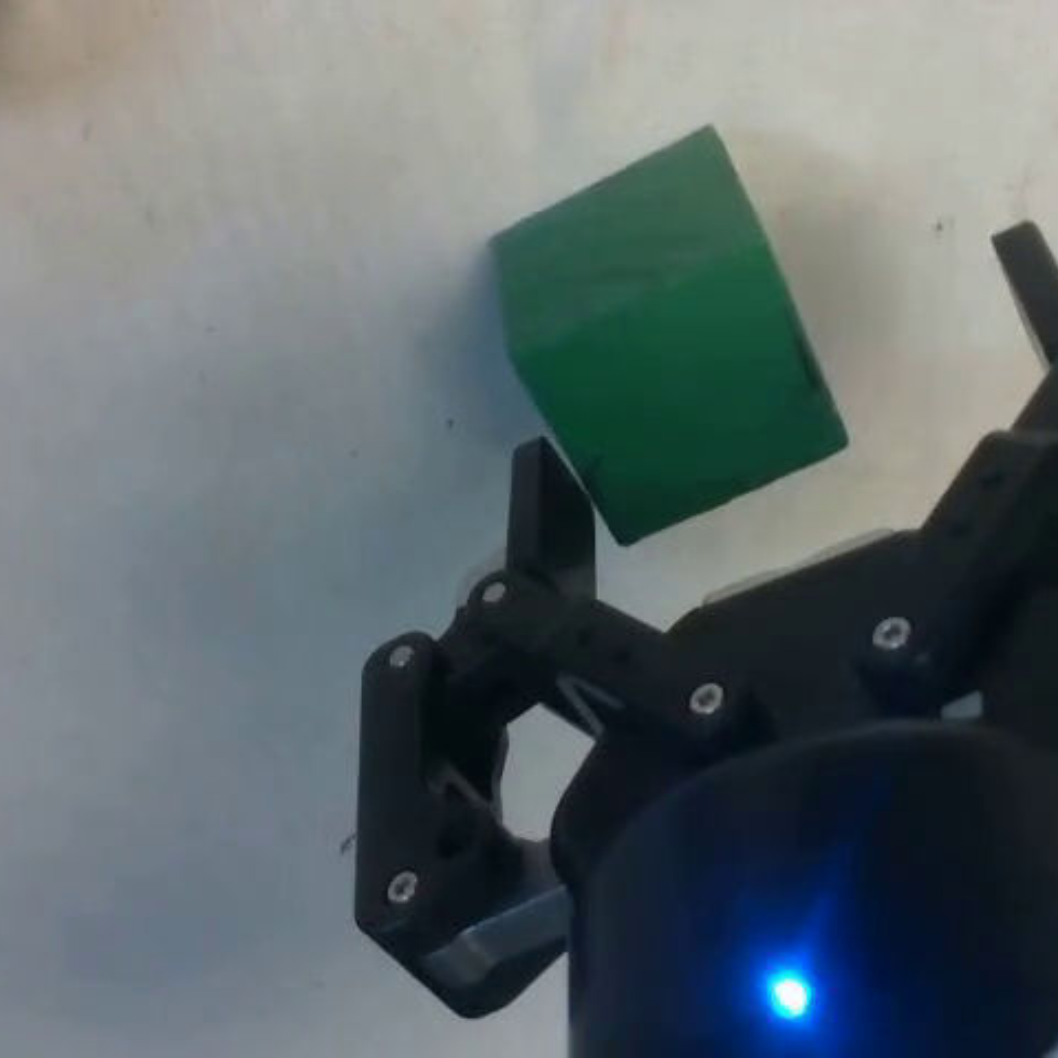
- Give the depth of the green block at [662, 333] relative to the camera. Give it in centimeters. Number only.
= 23.5
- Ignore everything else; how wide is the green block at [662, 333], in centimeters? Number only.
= 4.8
